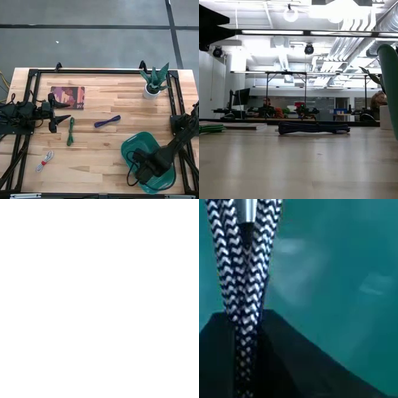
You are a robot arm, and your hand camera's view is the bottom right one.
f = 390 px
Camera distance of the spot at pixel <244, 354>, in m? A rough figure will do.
0.09 m
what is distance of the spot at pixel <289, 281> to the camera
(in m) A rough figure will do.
0.19 m
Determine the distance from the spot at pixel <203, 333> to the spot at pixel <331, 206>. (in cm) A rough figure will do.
11 cm
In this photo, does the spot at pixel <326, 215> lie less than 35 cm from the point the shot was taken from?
yes
